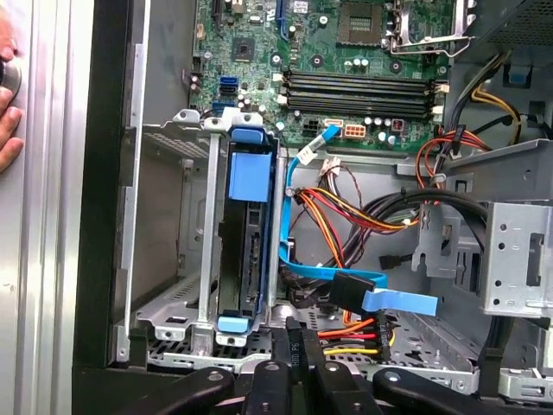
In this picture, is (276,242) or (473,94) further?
(473,94)

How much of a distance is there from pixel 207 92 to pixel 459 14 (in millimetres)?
238

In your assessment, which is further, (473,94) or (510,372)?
(473,94)

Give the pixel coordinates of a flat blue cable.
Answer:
(380,298)

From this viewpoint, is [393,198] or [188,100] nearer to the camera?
[393,198]

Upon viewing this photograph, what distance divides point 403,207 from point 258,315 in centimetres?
16.6

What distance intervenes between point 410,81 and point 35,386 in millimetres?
495

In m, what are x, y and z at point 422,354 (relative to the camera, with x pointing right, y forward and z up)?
(0.098, 0.226, -0.095)

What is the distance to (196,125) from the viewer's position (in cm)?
19.8

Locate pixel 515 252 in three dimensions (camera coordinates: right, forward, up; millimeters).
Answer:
(129, 182, -22)

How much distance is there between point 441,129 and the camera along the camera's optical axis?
313 mm

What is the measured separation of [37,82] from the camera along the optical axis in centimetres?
35.6

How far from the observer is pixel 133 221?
184 millimetres

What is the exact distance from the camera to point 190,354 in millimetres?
190

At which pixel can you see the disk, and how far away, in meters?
[244,234], 0.196 meters

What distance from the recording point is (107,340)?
180 millimetres

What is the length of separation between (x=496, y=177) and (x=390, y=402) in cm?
19.7

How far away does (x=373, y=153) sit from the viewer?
335 millimetres

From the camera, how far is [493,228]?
0.182 metres
